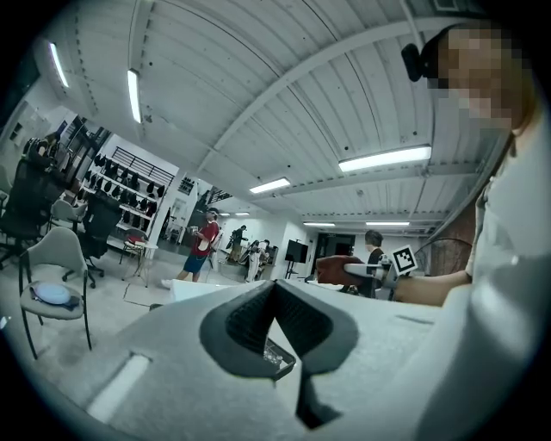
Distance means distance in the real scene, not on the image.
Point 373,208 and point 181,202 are 7.28 m apart.
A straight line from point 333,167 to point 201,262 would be 3.05 m long.
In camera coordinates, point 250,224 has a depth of 5.52 m.
